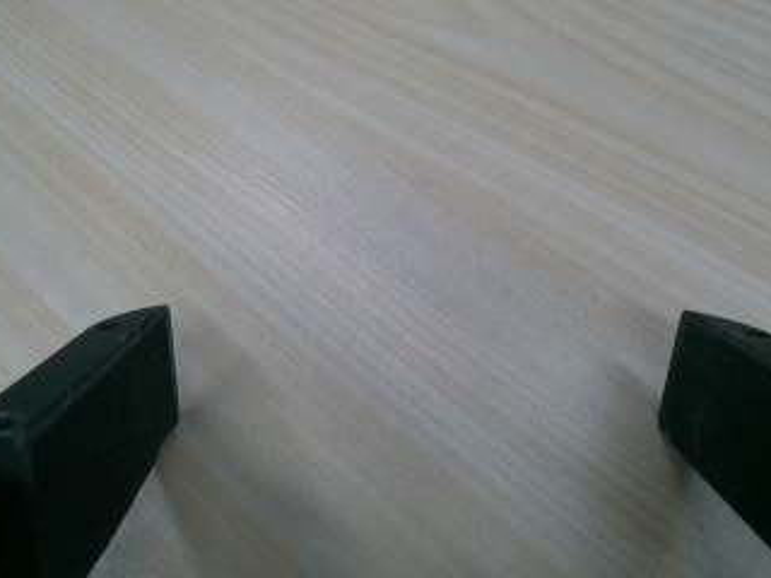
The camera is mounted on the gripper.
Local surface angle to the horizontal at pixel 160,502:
0 degrees
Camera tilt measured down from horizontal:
63 degrees
